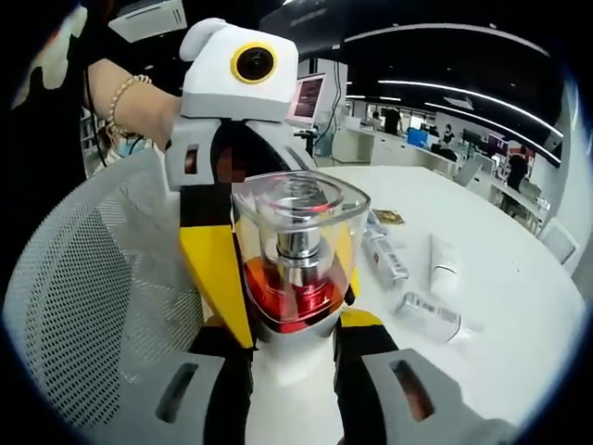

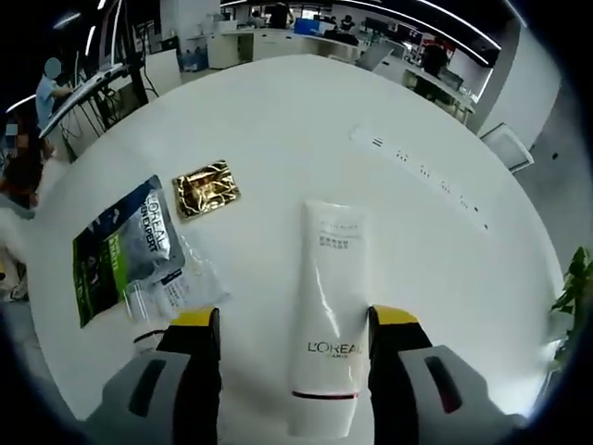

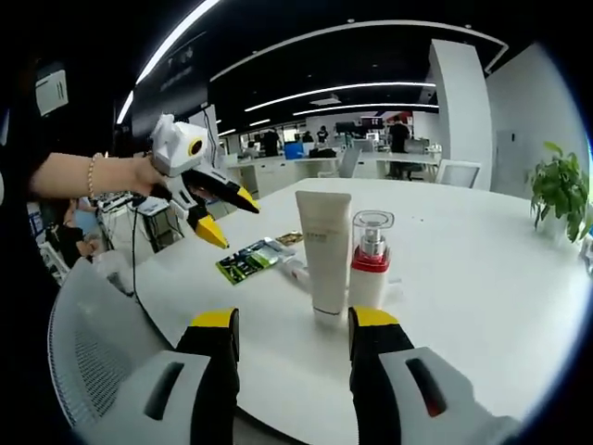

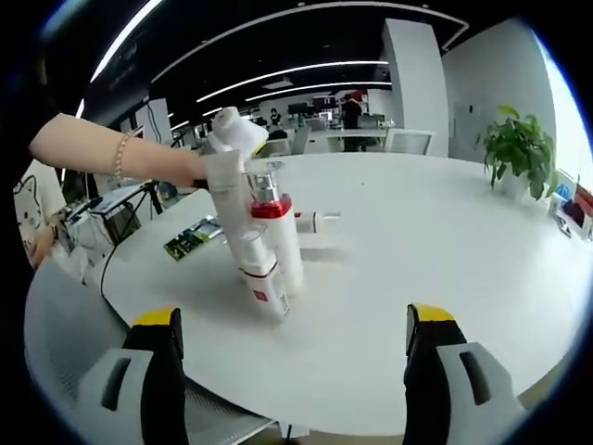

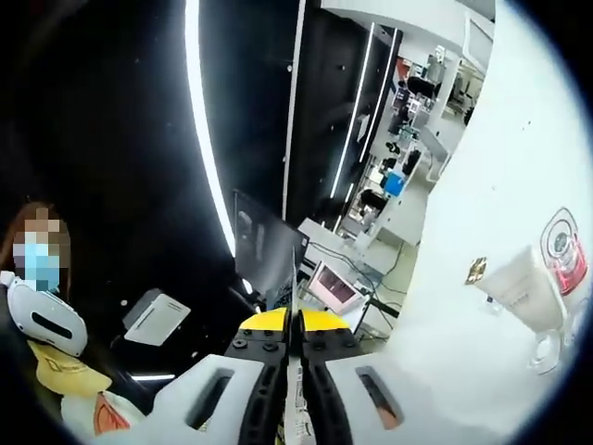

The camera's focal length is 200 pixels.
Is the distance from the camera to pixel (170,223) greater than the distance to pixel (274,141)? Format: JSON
{"estimate": false}
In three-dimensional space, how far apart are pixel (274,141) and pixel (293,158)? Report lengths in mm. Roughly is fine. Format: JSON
{"estimate_mm": 747}
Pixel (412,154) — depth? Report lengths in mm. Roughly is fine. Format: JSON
{"estimate_mm": 2108}
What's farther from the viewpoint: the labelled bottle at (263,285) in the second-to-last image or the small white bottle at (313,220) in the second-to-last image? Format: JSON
{"estimate": "small white bottle"}
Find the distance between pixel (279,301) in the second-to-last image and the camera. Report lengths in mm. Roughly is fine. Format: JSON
{"estimate_mm": 199}
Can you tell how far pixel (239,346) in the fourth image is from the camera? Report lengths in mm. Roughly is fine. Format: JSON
{"estimate_mm": 187}
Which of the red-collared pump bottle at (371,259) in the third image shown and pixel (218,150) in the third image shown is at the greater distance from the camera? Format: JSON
{"estimate": "pixel (218,150) in the third image shown"}
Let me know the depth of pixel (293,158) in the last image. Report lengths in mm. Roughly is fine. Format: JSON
{"estimate_mm": 3454}
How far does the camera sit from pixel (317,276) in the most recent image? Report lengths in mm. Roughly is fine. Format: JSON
{"estimate_mm": 872}
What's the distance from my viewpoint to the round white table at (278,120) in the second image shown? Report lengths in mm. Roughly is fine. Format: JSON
{"estimate_mm": 258}
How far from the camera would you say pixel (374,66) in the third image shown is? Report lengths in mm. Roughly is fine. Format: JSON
{"estimate_mm": 2774}
